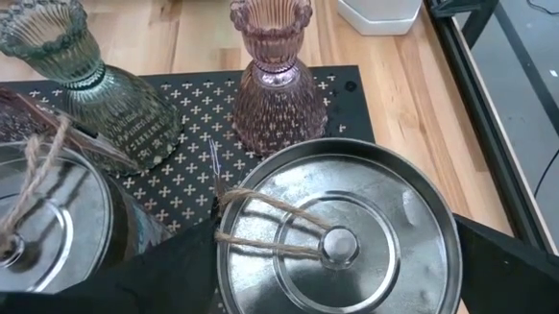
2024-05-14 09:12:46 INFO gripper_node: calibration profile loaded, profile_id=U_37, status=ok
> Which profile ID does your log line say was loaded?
U_37
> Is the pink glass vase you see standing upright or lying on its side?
Standing upright
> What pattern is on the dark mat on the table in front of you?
It has rows of small, light-coloured cross or plus shapes.
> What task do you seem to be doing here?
Possibly handling a round metal object with twine
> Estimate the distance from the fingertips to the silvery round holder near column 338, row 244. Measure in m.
0.007m
